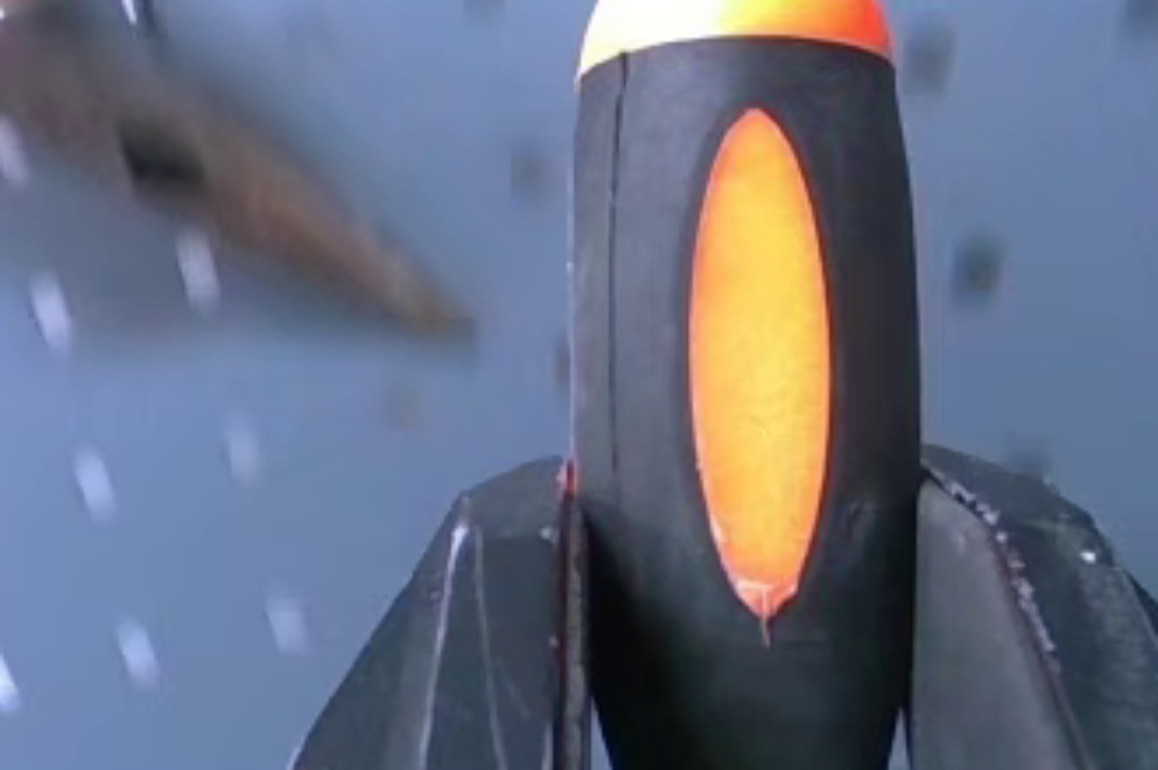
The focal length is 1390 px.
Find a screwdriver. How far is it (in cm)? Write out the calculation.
Position in the image: (753, 446)
Edges: (589, 530), (911, 530)
Size in the image = 911 − 589 = 322 px
Physical size ≈ 2.0 cm
Distance from the camera = focal length × physical size ÷ size in the image = 1390 × 2.0 ÷ 322 = 8.6 cm
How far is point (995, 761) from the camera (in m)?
0.074
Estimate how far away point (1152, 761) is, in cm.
6.6
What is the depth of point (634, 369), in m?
0.088
